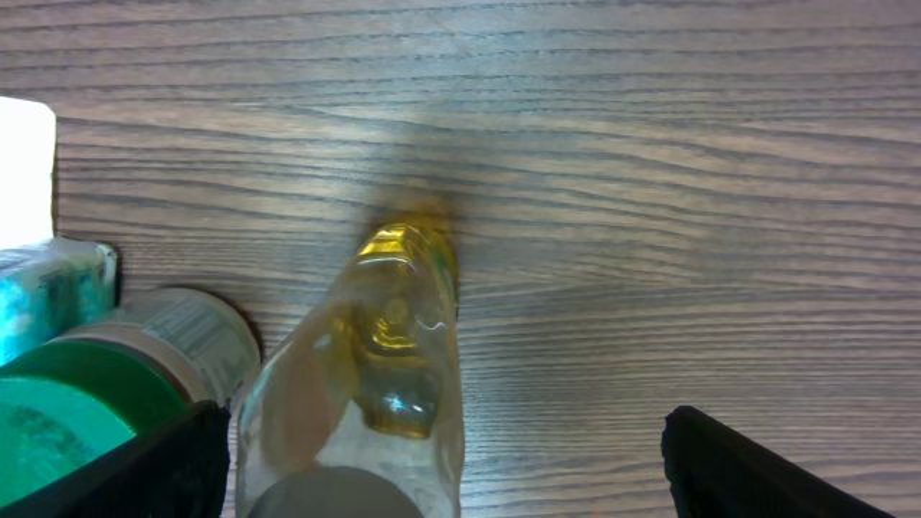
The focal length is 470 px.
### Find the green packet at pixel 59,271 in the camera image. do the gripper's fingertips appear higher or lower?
Lower.

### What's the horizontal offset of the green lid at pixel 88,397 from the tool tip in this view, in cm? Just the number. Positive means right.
-10.1

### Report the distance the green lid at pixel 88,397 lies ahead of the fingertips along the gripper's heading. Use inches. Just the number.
1.0

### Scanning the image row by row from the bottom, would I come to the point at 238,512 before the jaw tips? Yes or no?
Yes.

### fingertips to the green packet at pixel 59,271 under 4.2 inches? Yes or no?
No.

